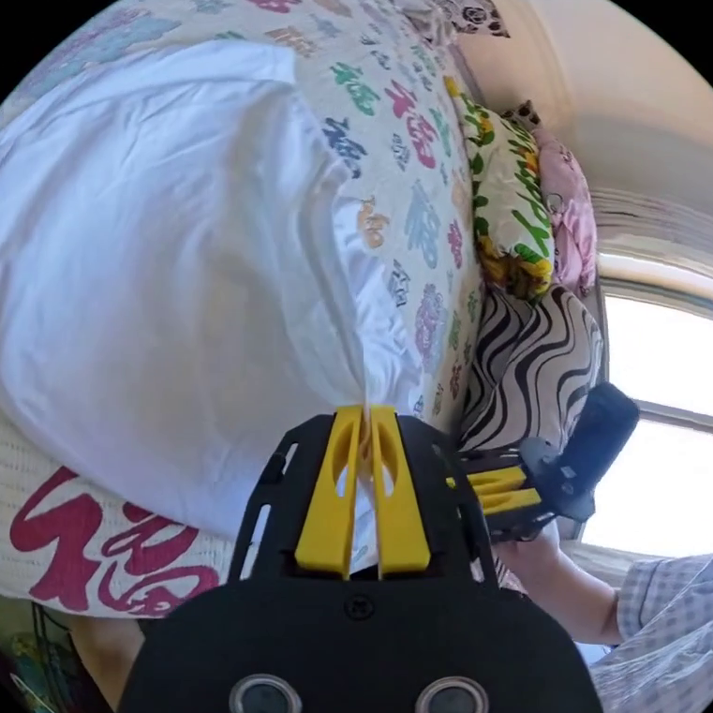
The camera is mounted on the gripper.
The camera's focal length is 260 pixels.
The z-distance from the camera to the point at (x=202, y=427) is 182 mm.
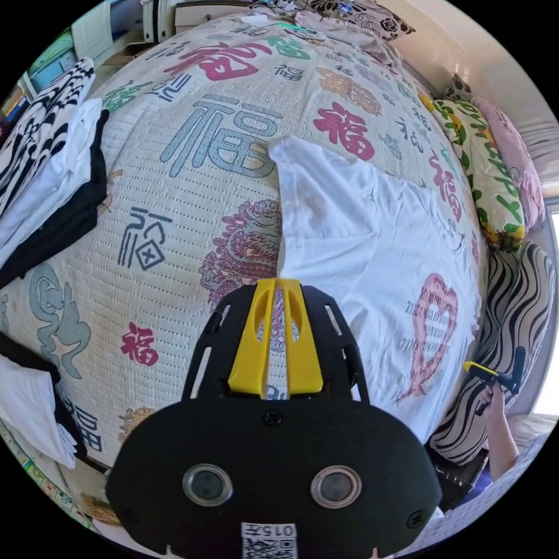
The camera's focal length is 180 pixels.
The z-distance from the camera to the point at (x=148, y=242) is 168 mm.
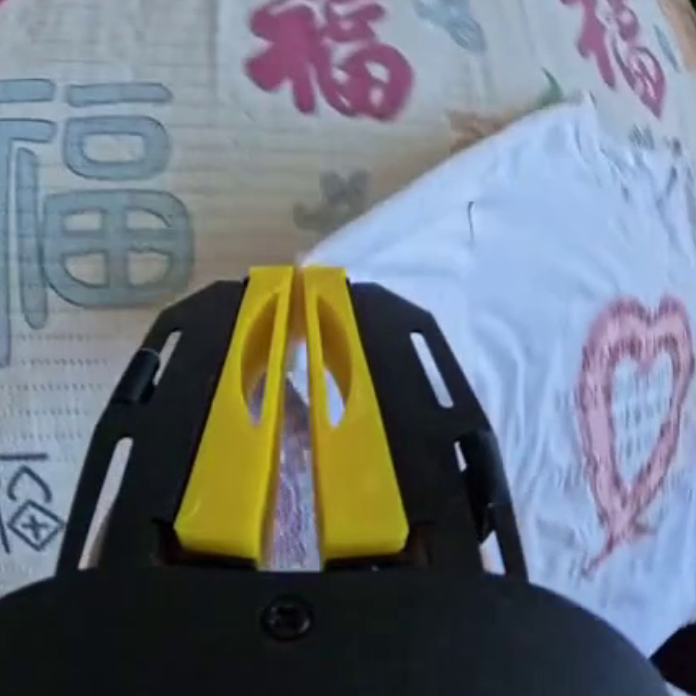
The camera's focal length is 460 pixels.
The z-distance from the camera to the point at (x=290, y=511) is 286 mm.
